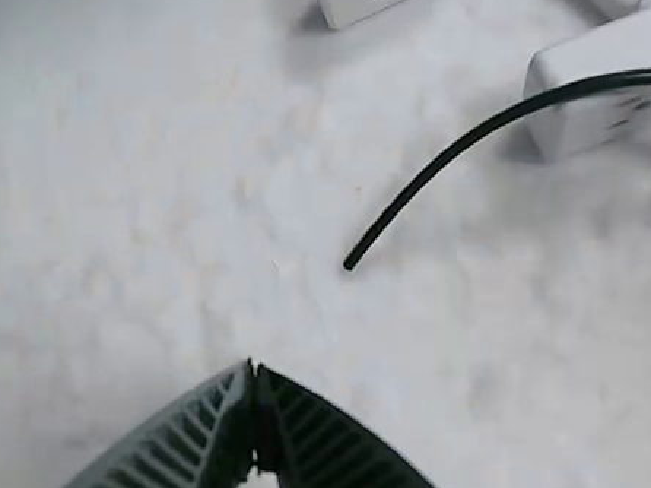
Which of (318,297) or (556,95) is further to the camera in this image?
(318,297)

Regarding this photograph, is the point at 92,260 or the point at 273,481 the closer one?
the point at 273,481

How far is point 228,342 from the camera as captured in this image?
17.4 centimetres

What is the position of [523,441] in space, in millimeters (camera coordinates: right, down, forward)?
(45, 45, 154)

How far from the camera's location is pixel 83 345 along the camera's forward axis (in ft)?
0.595

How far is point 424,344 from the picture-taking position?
0.540 ft

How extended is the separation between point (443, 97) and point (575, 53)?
0.118 ft

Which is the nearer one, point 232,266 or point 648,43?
point 648,43

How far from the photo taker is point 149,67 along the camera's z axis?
0.207 m

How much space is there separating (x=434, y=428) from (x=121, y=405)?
81 millimetres

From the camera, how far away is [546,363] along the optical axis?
0.521 ft

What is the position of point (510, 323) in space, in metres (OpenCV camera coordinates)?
(0.044, 0.019, 0.163)

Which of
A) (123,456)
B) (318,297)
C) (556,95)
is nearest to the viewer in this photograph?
(123,456)

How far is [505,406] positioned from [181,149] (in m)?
0.113

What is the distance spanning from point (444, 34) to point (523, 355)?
90 millimetres

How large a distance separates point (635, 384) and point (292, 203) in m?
0.094

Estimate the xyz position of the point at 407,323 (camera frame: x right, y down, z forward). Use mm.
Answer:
(20, 20, 167)

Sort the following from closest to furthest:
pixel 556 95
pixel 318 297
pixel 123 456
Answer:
pixel 123 456
pixel 556 95
pixel 318 297

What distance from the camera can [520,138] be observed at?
177 mm

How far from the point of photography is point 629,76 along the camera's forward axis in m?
0.148

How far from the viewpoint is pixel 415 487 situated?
9.4 cm

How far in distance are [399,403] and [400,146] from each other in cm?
6.8

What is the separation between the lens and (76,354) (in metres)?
0.181
